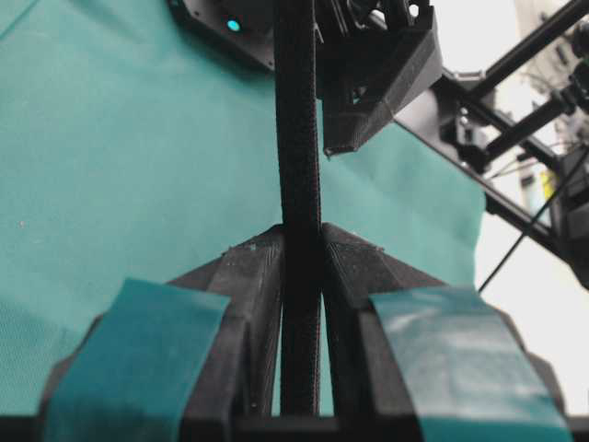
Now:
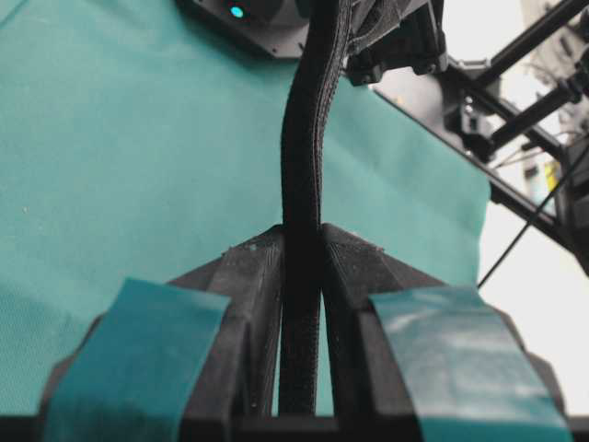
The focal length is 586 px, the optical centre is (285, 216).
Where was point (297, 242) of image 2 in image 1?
moved
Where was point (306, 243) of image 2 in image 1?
moved
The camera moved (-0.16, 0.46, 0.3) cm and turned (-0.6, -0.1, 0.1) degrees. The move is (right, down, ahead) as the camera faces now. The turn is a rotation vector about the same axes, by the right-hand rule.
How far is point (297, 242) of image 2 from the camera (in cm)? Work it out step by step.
In image 1: it moved, so can't triangulate
Depth ≈ 14.7 cm
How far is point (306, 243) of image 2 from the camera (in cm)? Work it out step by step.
In image 1: it moved, so can't triangulate
Depth ≈ 14.7 cm
